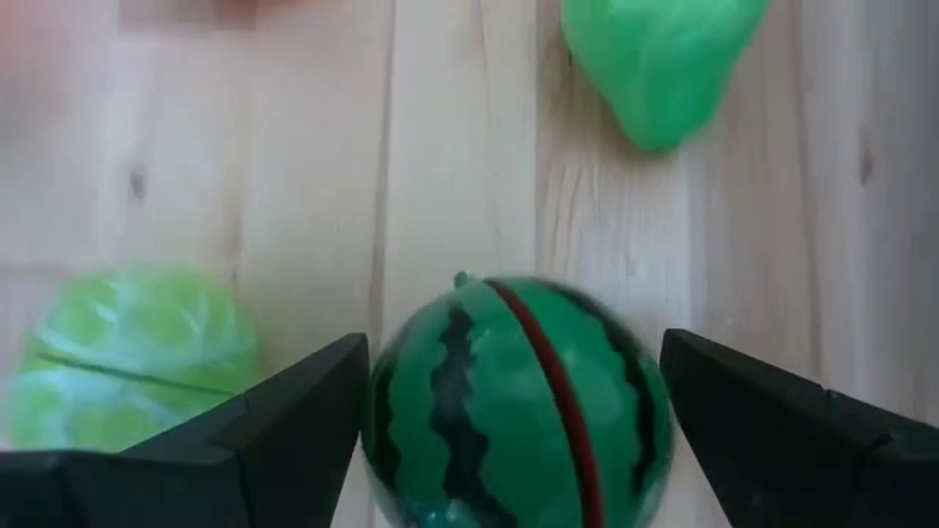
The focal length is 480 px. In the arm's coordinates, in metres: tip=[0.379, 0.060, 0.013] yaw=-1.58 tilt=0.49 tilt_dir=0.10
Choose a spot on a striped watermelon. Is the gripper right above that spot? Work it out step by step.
Striped watermelon: pixel (512, 404)
Where the gripper would land: (517, 347)
Error right in the picture: about -0.003 m
Error up in the picture: about -0.007 m
Picture right, in the arm's axes = (cos(yaw), sin(yaw)) = (cos(-1.58), sin(-1.58)) = (-0.009, -1.000)
Picture up, in the arm's axes = (-sin(yaw), cos(yaw)) = (1.000, -0.009)
Move = error right * picture right + error up * picture up = -0.003 * (-0.009, -1.000) + (-0.007) * (1.000, -0.009) = (-0.007, 0.003) m
Target = tip + move = (0.379, 0.060) + (-0.007, 0.003) = (0.372, 0.063) m
Distance to move = sqrt((-0.007)^2 + 0.003^2) = 0.008 m
Lined up (within 0.02 m)? 0.008 < 0.02, so yes
